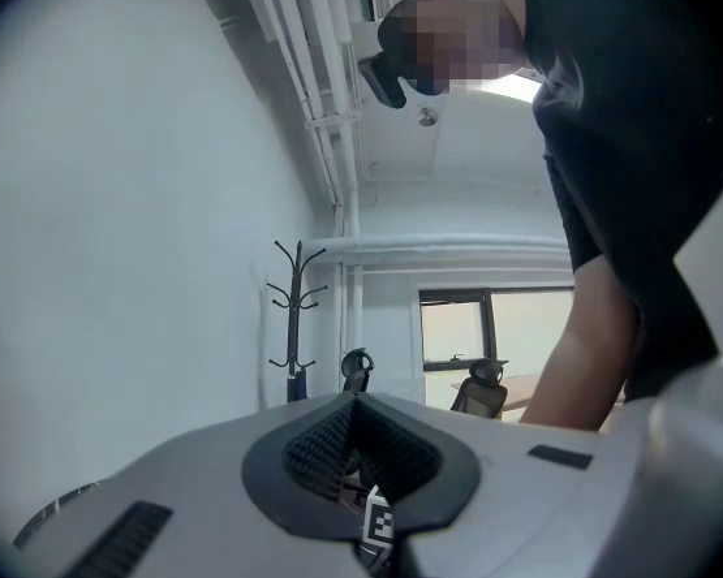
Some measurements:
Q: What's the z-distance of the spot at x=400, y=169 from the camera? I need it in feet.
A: 7.6 ft.
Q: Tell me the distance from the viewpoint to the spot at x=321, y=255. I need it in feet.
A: 6.4 ft.
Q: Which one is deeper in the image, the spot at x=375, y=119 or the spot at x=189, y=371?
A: The spot at x=375, y=119.
